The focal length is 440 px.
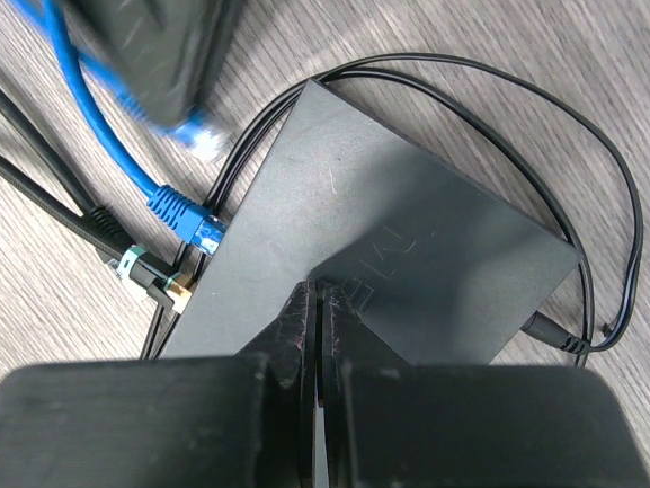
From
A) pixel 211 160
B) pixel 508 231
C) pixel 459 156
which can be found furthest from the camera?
pixel 211 160

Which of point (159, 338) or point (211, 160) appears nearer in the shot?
point (211, 160)

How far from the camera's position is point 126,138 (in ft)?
0.592

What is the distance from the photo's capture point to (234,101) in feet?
0.545

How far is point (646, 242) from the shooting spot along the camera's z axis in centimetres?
14.7

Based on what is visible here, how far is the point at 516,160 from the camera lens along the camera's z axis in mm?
148

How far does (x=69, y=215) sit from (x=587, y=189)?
199 millimetres

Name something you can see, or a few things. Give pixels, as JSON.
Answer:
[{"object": "green band", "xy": [130, 260]}]

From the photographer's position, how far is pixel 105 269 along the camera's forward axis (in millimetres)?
201

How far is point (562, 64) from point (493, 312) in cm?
8.2

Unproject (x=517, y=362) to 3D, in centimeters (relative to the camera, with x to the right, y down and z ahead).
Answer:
(7.4, 4.5, 16.8)

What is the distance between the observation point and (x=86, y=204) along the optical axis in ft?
0.615

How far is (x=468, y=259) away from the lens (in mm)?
136

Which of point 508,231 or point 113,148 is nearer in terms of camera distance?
point 508,231

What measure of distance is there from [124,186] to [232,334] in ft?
0.263

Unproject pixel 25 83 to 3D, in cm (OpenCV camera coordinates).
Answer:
(-12.6, -6.7, 18.4)

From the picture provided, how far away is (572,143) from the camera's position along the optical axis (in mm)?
144

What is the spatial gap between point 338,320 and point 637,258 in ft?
0.367
